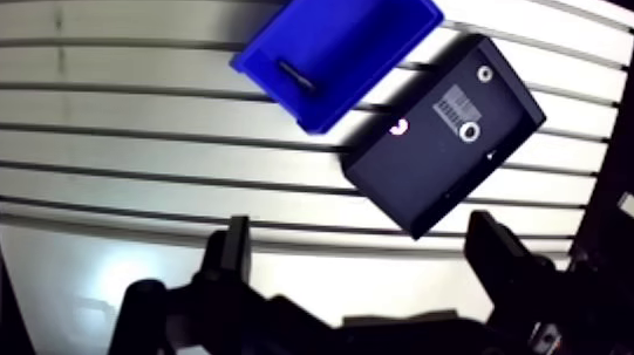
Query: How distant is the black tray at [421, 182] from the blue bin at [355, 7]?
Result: My estimate is 20.6 cm.
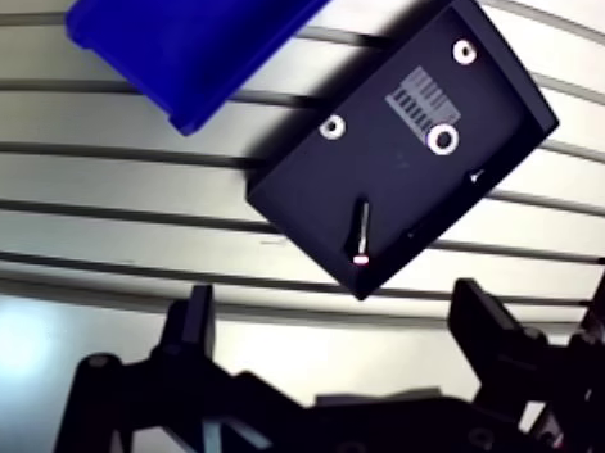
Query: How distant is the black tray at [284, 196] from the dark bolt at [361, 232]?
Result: My estimate is 6.3 cm.
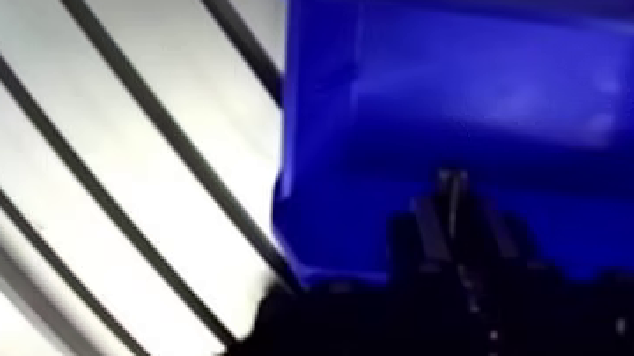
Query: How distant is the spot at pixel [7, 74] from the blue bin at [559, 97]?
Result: My estimate is 23.7 cm.
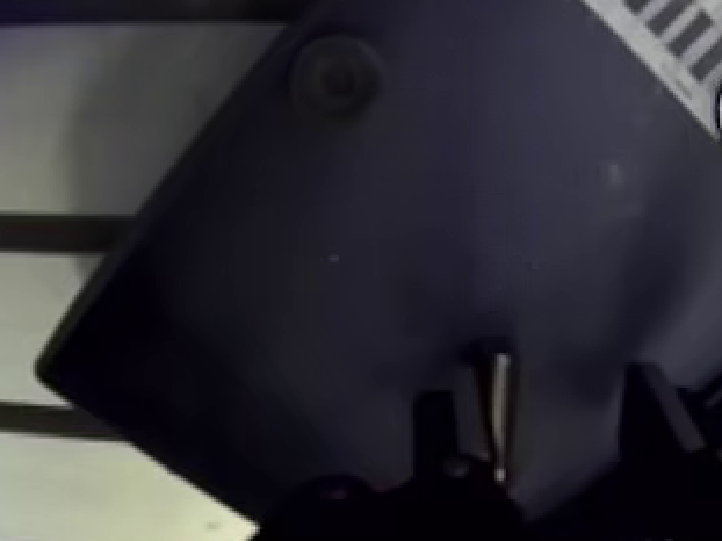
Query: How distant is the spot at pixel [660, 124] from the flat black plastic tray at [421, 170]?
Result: My estimate is 4.7 cm.
